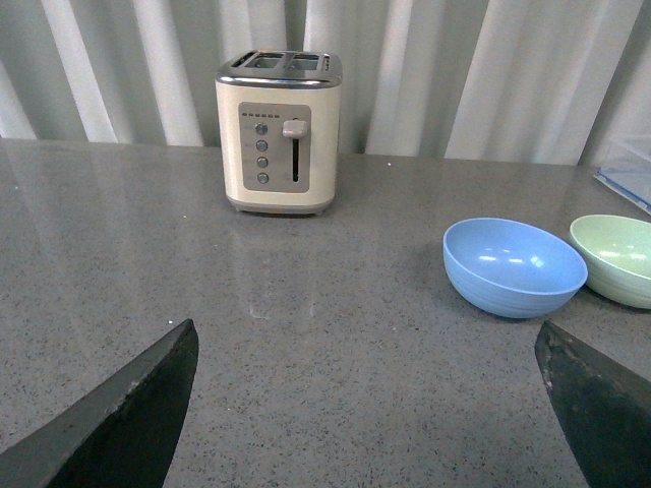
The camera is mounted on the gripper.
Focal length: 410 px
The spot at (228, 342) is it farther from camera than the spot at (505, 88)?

nope

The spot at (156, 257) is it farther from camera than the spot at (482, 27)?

nope

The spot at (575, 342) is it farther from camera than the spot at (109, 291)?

nope

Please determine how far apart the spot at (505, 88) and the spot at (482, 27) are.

0.118 m

